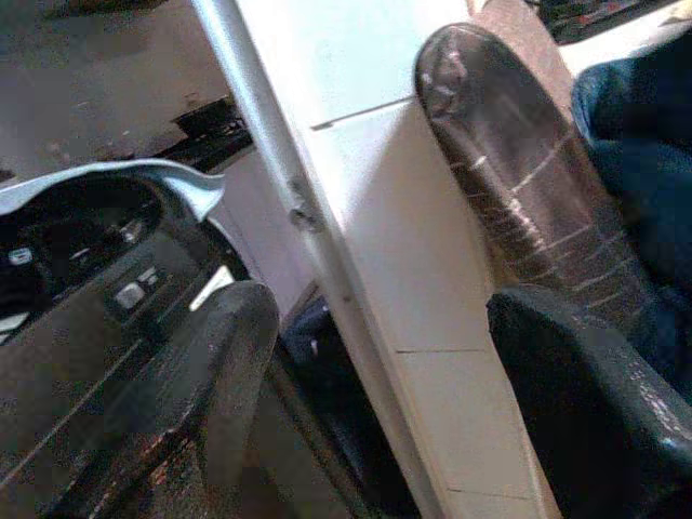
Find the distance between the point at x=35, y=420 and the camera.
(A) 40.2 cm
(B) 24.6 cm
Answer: (B) 24.6 cm
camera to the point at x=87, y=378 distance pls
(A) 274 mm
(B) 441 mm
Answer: (A) 274 mm
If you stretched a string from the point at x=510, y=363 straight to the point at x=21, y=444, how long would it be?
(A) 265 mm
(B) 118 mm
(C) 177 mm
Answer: (A) 265 mm
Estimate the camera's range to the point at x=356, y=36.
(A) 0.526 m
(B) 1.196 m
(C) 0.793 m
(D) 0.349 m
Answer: (D) 0.349 m
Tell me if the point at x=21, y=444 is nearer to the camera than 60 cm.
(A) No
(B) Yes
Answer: (B) Yes
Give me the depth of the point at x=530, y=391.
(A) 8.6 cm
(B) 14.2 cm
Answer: (A) 8.6 cm
